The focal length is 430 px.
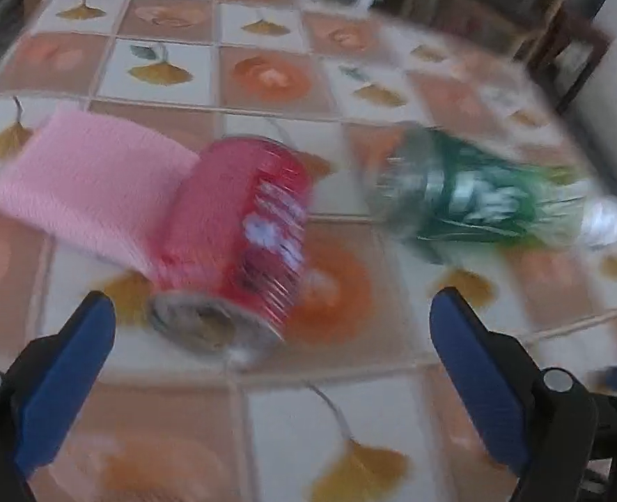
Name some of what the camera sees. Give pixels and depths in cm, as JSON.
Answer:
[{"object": "toppled red can", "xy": [234, 236], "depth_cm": 16.2}]

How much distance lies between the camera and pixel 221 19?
382 mm

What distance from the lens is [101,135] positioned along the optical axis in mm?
211

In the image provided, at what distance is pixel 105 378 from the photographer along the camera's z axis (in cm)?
17.4

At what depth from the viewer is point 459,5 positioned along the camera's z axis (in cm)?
133.2

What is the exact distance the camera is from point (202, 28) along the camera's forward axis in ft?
1.19

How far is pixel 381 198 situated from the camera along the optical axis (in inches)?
10.81

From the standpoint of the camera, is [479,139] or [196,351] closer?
[196,351]

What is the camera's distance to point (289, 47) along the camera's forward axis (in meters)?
0.38

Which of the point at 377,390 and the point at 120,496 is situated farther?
the point at 377,390

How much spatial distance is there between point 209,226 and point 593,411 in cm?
14.3

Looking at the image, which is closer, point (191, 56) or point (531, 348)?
point (531, 348)

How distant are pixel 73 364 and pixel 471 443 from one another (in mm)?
202

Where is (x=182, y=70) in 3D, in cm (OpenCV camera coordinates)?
(-10.3, -14.6, 31.7)

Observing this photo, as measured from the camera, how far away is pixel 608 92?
1.47 metres

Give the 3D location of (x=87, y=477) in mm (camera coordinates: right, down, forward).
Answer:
(-89, 101, 146)

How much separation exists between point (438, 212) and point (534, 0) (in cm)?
159.2

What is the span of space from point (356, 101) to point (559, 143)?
10.37 inches
